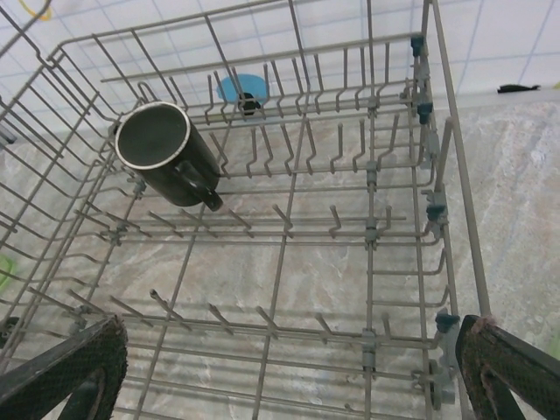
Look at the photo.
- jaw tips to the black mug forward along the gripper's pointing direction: 26.7 cm.
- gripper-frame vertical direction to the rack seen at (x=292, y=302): Down.
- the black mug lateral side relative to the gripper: Left.
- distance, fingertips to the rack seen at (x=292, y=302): 26.8 cm.
